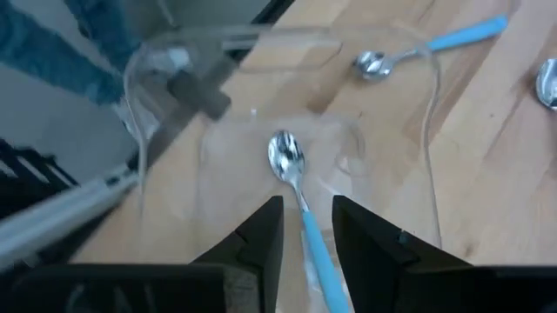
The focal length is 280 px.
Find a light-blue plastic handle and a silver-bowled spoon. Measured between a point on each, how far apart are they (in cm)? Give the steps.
Light-blue plastic handle: at (482, 30), depth ≈ 26.8 cm
Silver-bowled spoon: at (287, 160), depth ≈ 24.2 cm
Gap in the image plane ≈ 22.7 cm
Depth gap = 26.8 - 24.2 = 2.6 cm
Straight-line distance = √(gap in the image plane² + depth gap²) = √(22.7² + 2.6²) = 22.8 cm
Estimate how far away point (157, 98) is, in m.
0.262
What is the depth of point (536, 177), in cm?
24.2
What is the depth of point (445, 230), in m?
0.233
